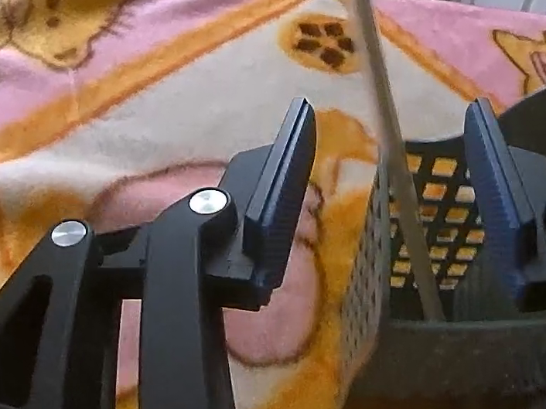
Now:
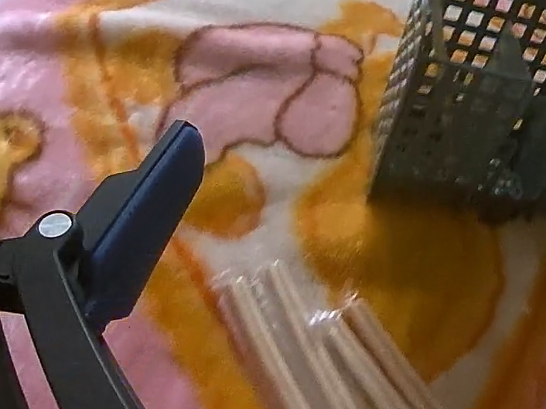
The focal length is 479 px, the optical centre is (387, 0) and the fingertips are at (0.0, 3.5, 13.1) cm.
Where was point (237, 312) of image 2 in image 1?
out of view
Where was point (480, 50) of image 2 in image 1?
[477, 227]
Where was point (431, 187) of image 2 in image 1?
[421, 399]
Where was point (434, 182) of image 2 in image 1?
[423, 394]
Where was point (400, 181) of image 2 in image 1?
[380, 395]
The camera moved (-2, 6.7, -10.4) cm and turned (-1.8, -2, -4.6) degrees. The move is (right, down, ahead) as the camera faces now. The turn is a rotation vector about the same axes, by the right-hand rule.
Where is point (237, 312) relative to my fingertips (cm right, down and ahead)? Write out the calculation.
In image 1: out of view, so can't triangulate
Depth ≈ 18.4 cm
Right of the camera ≈ -7.2 cm
Down from the camera ≈ 14.9 cm
Offset = (right, down, depth) − fingertips = (-7.2, 14.9, 18.4) − (0.0, 3.5, 13.1) = (-7.2, 11.4, 5.3) cm
Would closing now pinch that exact spot? no
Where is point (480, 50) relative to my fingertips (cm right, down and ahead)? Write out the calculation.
In image 1: (477, 227)
Lens distortion: too large to triangulate
Depth ≈ 30.6 cm
Right of the camera ≈ 6.1 cm
Down from the camera ≈ 3.3 cm
Offset = (right, down, depth) − fingertips = (6.1, 3.3, 30.6) − (0.0, 3.5, 13.1) = (6.1, -0.2, 17.5) cm
Would closing now pinch that exact spot? no
